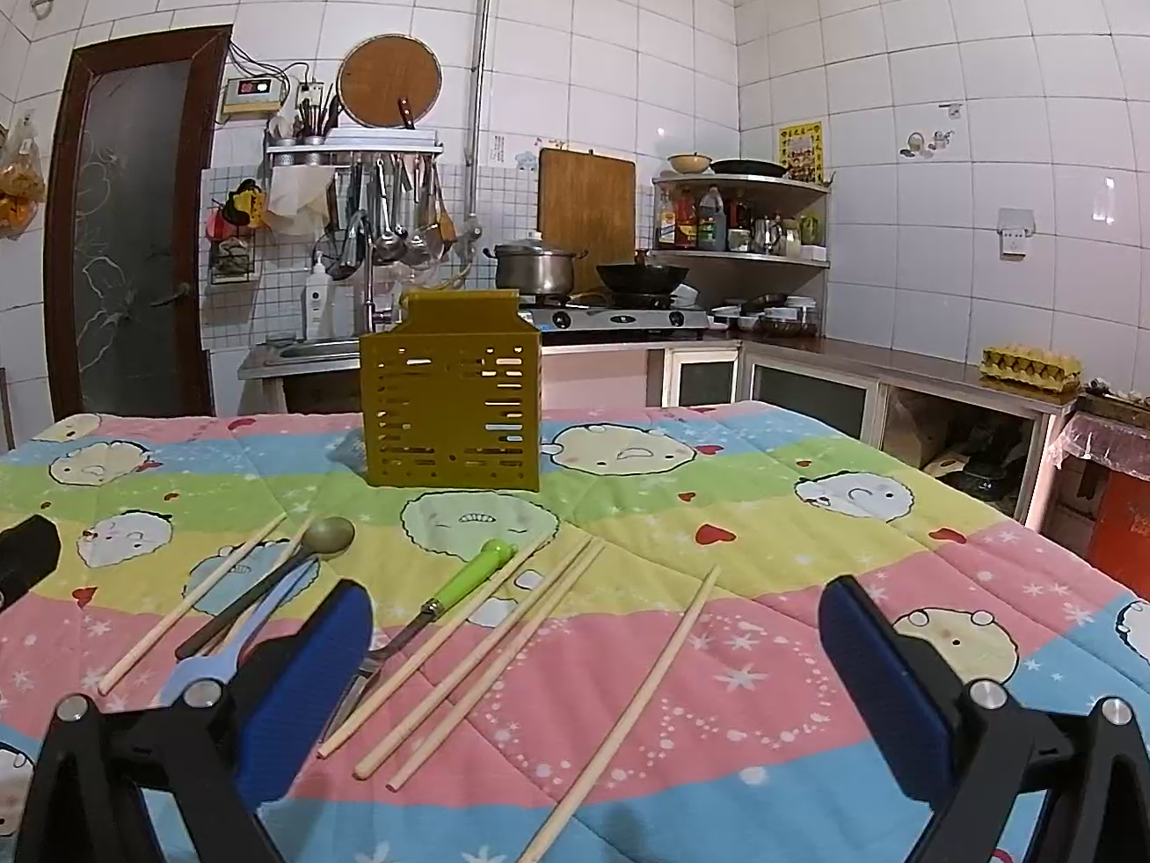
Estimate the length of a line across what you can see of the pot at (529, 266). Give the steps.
Real span ≈ 17.1 cm
Opposite edges: (535, 239), (535, 296)
Span in the image = 296 − 239 = 57 px
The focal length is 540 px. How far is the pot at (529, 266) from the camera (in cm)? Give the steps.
Distance = focal length × real span / span in the image = 540 × 17.1 / 57 = 162.0 cm
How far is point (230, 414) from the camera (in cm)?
151.4
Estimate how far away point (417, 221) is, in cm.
164.9
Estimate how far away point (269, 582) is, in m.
0.260
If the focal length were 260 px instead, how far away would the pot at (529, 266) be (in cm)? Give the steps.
Distance = focal length × real span / span in the image = 260 × 17.1 / 57 = 78.0 cm
